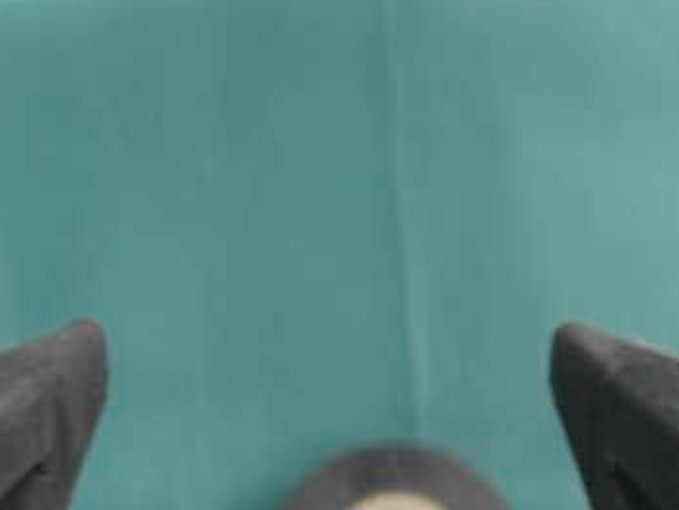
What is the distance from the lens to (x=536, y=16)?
388 mm

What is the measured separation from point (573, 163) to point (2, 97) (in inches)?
6.76

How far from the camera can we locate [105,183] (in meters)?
0.362

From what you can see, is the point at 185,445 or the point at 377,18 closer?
the point at 185,445

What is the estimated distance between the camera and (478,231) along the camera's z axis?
362mm

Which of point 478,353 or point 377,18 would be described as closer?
point 478,353

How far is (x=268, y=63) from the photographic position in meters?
0.378

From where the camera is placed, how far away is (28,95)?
0.370 meters

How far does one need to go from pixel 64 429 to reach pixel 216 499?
0.626 ft

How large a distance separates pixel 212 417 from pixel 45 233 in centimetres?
7.3

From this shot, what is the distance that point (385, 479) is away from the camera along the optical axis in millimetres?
317

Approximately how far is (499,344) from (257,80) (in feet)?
0.355

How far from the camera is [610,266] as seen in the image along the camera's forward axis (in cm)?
36.0

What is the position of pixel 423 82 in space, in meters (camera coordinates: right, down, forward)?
(0.026, -0.052, 0.378)

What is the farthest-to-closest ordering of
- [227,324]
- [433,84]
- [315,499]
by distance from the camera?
[433,84], [227,324], [315,499]

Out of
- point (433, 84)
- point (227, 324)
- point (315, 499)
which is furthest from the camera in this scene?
point (433, 84)

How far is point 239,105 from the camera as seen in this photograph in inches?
14.67

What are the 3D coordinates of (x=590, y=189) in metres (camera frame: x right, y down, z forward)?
(0.074, -0.020, 0.369)

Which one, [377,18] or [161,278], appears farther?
[377,18]

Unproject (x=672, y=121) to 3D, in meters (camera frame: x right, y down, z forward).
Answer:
(0.101, -0.041, 0.378)

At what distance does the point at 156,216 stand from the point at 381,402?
3.35 inches

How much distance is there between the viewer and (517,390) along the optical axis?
13.61 inches

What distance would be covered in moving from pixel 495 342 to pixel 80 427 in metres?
0.212
